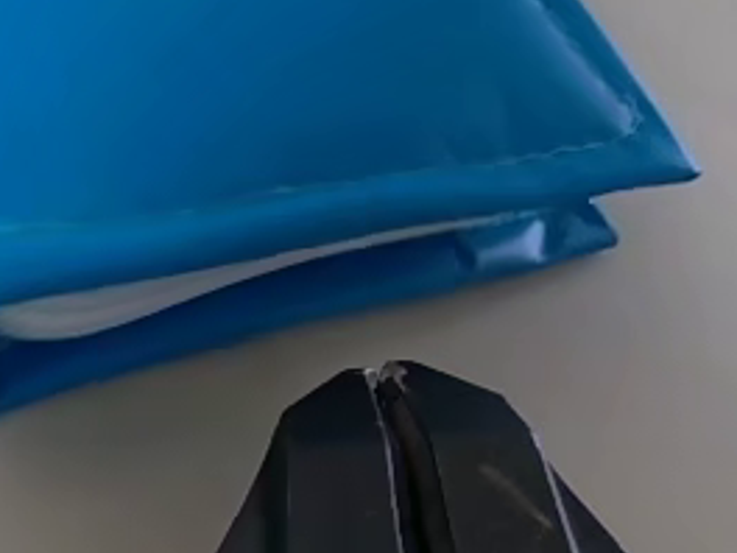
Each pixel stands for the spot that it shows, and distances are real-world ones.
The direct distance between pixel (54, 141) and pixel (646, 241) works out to 79 millimeters.
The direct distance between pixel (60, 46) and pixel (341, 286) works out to 36 millimeters.
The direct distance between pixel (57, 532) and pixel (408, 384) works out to 35 millimeters.
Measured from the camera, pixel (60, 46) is 102 millimeters away.
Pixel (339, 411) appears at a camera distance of 83 millimeters.
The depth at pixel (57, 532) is 95 millimeters.
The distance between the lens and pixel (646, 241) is 142 millimeters.
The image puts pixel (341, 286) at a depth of 111 millimeters.
